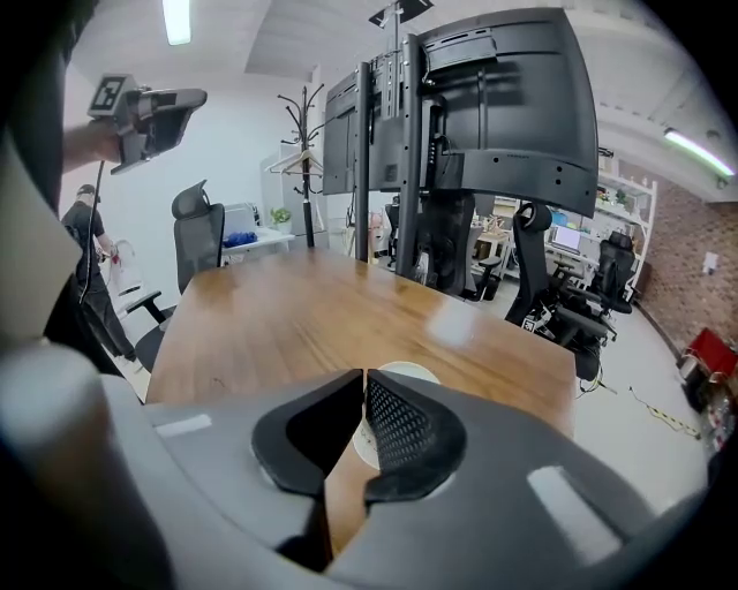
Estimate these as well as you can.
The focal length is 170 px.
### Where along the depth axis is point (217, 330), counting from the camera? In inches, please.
9.9 inches

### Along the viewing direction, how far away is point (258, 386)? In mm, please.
171 millimetres

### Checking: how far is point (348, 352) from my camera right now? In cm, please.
23.1 centimetres

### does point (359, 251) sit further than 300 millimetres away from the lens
yes

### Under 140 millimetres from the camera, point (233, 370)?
no

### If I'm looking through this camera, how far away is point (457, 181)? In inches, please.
14.9 inches

